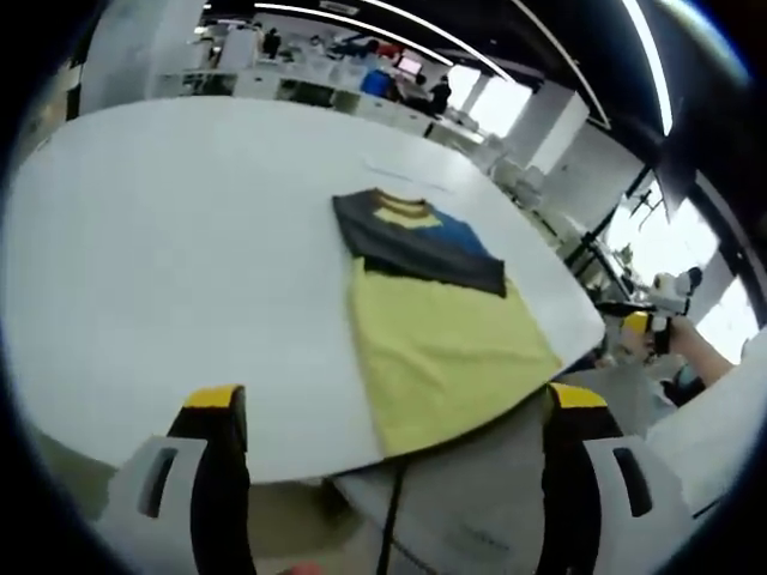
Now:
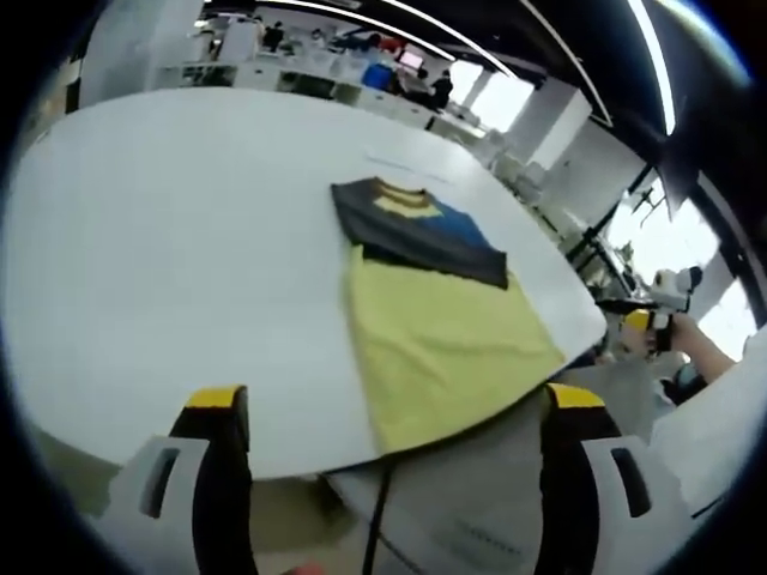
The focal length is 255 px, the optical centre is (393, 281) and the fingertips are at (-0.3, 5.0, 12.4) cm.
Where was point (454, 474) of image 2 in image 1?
[455, 477]
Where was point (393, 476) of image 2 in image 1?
[404, 477]
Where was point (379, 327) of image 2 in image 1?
[381, 337]
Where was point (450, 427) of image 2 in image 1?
[449, 431]
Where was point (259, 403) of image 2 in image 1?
[257, 406]
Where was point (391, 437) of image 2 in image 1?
[393, 441]
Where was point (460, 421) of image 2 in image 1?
[459, 425]
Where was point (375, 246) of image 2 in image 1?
[377, 258]
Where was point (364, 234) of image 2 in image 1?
[366, 246]
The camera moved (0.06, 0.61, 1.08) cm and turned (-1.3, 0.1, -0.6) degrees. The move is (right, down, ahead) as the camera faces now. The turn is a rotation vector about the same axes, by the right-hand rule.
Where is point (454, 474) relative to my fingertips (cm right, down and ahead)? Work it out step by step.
Same point in image 1: (455, 477)
Lens distortion: too large to triangulate
Depth by eye ≈ 19.5 cm
Right of the camera ≈ 6.1 cm
Down from the camera ≈ 19.4 cm
Offset = (right, down, depth) - fingertips = (6.1, 19.4, 19.5) - (-0.3, 5.0, 12.4) = (6.4, 14.4, 7.1) cm
Between the fingers? no
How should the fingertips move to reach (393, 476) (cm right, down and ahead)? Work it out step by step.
Same point in image 1: (404, 477)
Lens distortion: too large to triangulate
Depth by eye ≈ 17.5 cm
Right of the camera ≈ 0.0 cm
Down from the camera ≈ 17.0 cm
Offset = (right, down, depth) - fingertips = (0.0, 17.0, 17.5) - (-0.3, 5.0, 12.4) = (0.3, 12.0, 5.1) cm
Between the fingers? no
